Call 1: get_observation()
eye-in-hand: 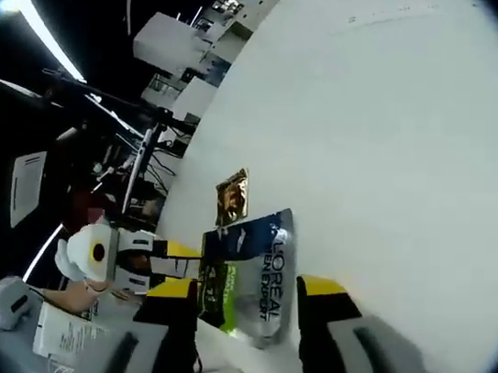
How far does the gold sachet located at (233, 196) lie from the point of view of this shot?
About 9.3 inches
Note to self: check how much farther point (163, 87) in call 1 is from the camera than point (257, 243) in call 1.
About 154.9 inches
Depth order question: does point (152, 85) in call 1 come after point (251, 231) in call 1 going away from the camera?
Yes
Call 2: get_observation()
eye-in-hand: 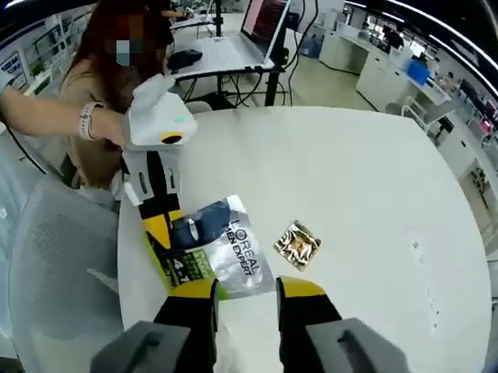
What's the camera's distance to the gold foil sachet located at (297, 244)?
About 11.9 inches
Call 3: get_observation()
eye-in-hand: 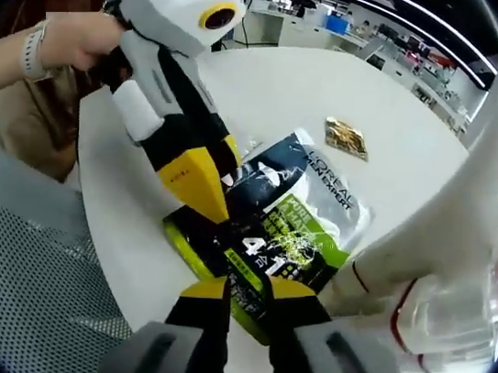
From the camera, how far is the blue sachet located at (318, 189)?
About 6.7 inches
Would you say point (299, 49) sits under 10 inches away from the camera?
No
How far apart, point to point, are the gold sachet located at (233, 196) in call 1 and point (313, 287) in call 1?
About 6.4 inches
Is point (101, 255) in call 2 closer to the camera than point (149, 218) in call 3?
No
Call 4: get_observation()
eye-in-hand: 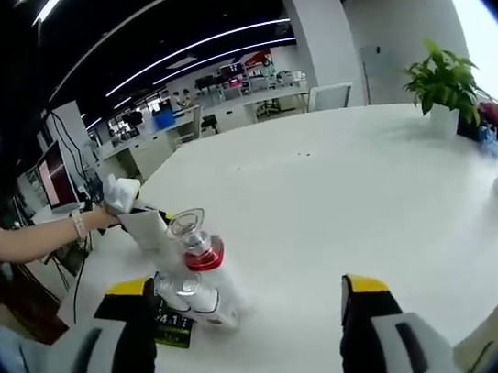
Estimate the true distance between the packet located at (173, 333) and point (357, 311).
About 10.8 inches
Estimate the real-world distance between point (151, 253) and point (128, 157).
About 156.1 inches
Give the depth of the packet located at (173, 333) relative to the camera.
About 8.3 inches
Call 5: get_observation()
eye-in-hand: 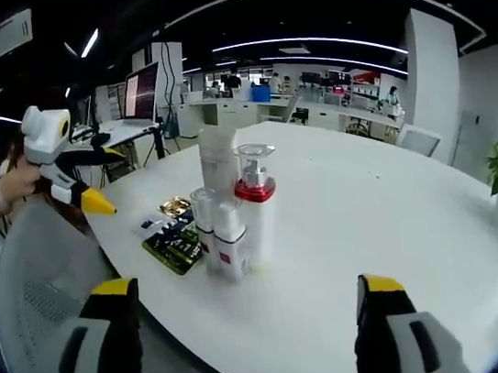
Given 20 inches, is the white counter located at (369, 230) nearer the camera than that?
Yes
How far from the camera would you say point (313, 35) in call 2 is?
About 105.9 inches
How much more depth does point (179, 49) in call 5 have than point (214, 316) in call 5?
About 140.7 inches
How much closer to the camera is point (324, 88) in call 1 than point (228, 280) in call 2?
1.5 inches
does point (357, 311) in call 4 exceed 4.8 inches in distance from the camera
No
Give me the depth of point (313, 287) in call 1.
About 3.4 inches
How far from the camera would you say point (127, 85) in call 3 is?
About 2.7 inches
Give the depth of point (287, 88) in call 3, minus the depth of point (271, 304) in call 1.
6.5 inches
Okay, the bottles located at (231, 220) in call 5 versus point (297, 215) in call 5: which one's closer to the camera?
The bottles located at (231, 220) in call 5
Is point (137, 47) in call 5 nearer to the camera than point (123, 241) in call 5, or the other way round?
Point (123, 241) in call 5
